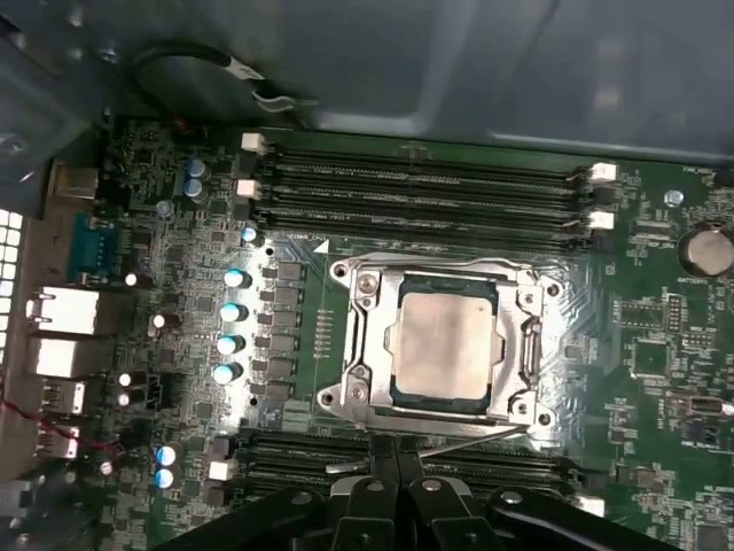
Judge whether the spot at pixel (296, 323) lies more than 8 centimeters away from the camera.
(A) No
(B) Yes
(B)
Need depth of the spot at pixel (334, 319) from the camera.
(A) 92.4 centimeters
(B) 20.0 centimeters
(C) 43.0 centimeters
(B)
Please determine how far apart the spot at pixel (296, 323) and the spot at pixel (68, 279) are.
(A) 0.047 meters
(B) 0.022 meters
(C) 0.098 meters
(C)
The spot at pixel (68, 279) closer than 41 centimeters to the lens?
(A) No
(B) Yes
(B)
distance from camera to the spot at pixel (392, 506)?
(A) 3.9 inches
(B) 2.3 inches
(A)
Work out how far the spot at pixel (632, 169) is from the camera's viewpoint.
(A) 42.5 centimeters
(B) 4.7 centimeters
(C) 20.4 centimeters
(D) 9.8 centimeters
(C)
